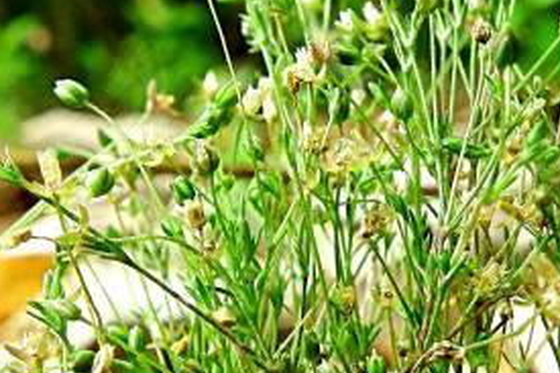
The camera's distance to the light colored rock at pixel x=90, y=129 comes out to 20 inches.
